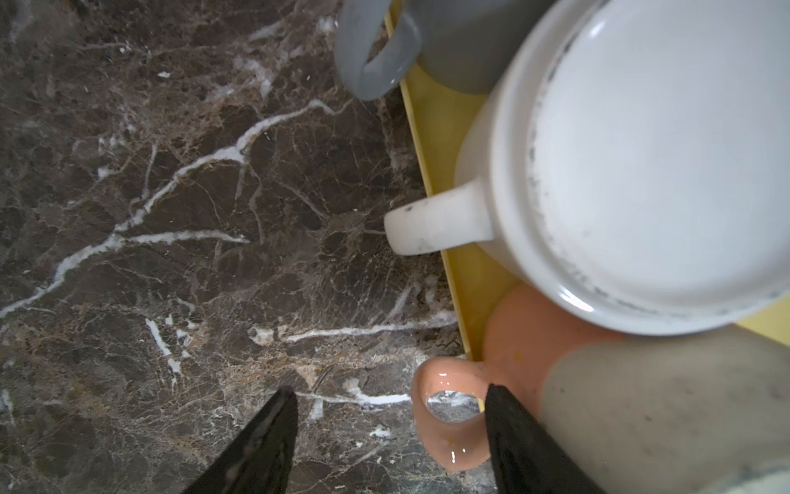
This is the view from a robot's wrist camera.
From the camera's view, does the white glazed mug at (621, 191) add to the count of things on the gripper's left side?
no
If a scanner read the photo column by column starting from the left, which would it reach first: the white glazed mug at (621, 191) or the peach handle at (465, 439)?
the peach handle
If each object's y is its pixel distance from the top edge of the image, which is nearer zero, the grey mug at (465, 36) or the peach handle at (465, 439)?
the grey mug
Would it be correct to say the grey mug at (465, 36) sits farther from the lens than the white glazed mug at (621, 191)?
yes
